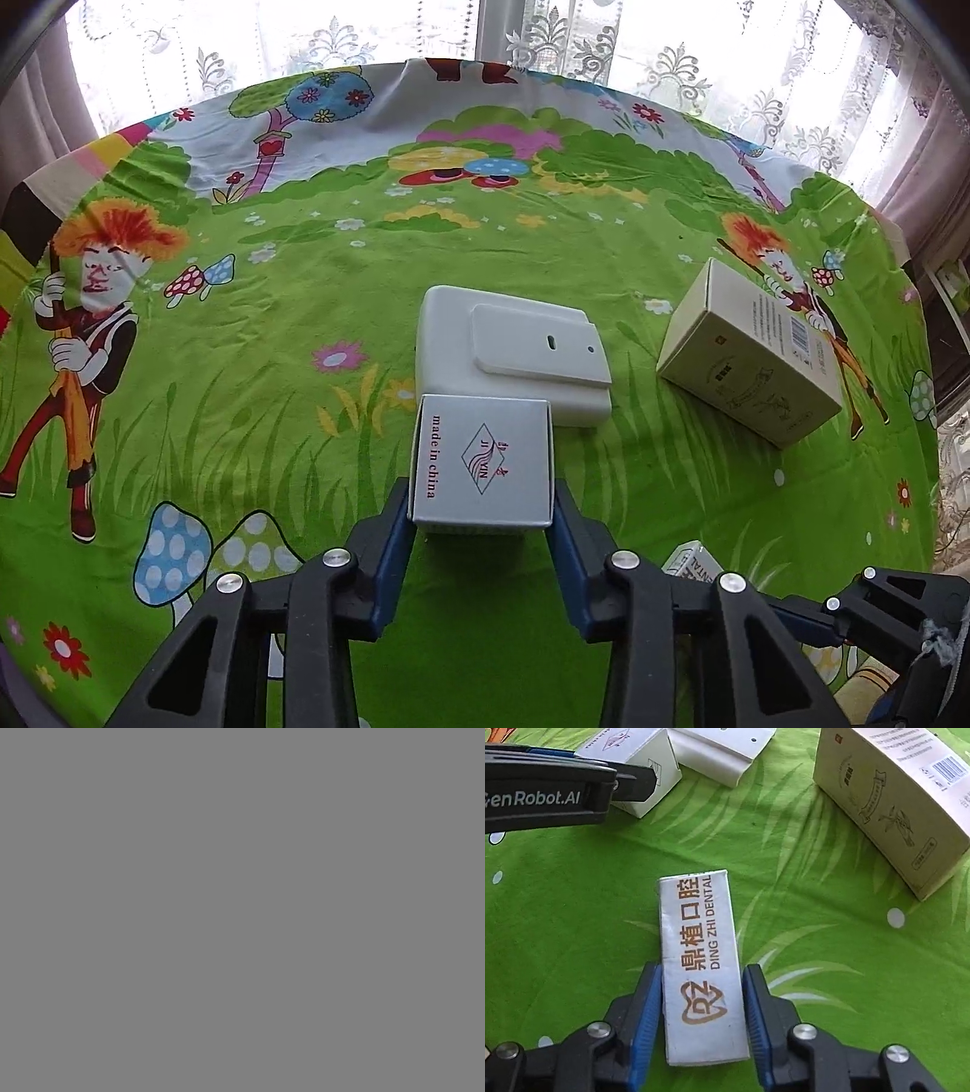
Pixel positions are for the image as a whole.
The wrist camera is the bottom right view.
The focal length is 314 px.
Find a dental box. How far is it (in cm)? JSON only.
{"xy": [702, 968], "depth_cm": 11.5}
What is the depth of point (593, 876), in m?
0.16
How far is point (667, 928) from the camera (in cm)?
12.4
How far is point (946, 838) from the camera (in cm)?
9.7
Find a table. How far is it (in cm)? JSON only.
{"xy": [826, 929], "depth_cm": 13.2}
